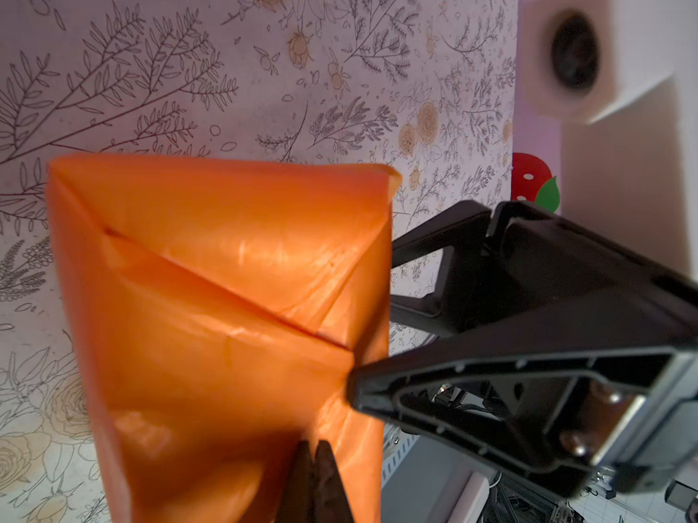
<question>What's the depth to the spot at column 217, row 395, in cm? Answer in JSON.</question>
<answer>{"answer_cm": 7.1}</answer>
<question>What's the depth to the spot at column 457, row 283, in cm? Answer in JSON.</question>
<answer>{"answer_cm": 15.1}</answer>
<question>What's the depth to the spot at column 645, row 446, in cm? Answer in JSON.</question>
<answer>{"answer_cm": 9.6}</answer>
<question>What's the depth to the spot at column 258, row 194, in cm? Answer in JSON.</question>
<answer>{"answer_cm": 7.1}</answer>
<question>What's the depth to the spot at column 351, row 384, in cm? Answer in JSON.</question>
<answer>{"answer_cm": 9.3}</answer>
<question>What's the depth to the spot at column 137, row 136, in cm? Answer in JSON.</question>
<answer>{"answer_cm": 15.0}</answer>
